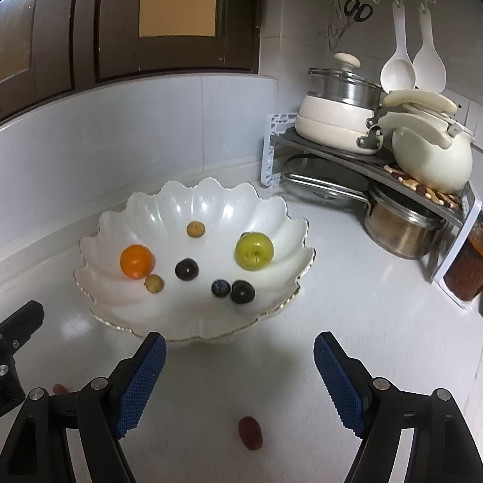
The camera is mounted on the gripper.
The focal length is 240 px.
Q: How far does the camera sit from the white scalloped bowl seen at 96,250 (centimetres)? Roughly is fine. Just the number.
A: 27
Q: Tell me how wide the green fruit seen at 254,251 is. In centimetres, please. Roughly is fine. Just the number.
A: 5
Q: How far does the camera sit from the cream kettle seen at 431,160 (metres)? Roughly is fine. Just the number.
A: 0.24
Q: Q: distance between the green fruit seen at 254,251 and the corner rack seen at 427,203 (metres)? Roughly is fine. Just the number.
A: 0.26
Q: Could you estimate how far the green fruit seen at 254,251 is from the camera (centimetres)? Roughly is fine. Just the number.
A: 29
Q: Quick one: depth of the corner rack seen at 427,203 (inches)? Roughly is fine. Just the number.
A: 10
